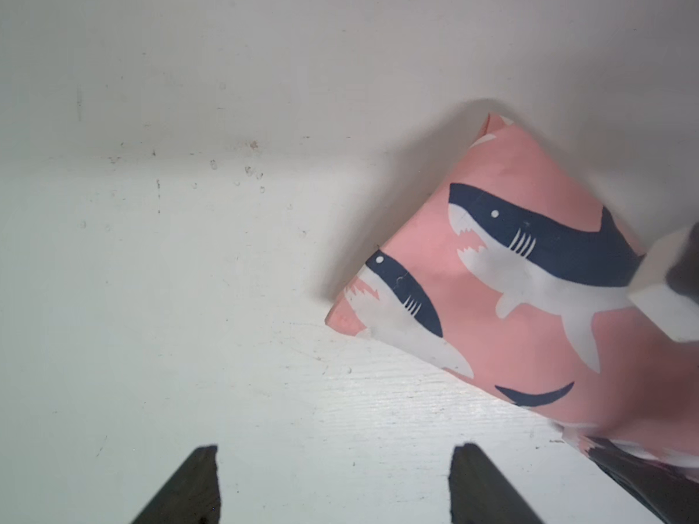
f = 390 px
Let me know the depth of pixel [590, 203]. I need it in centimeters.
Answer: 22.8 centimetres
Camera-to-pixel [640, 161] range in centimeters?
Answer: 24.8 centimetres
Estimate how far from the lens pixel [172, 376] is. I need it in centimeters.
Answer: 25.2 centimetres
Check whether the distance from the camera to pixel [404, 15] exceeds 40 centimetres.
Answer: no
